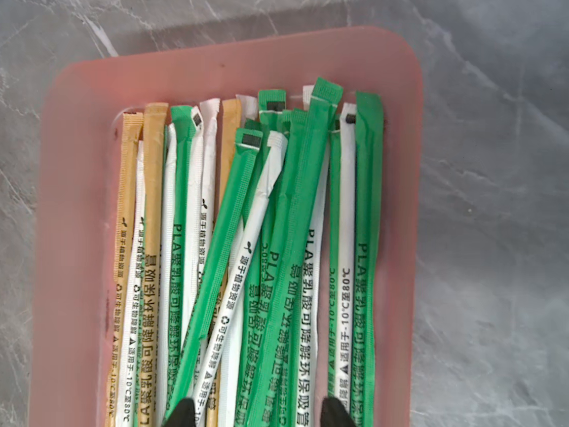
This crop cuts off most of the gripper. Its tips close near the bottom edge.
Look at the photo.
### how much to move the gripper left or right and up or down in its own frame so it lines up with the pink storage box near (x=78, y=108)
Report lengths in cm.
Go 10.7 cm to the left and 5.6 cm up.

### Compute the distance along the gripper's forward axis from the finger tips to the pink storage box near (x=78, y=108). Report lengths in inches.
That'd be 5.5 in.

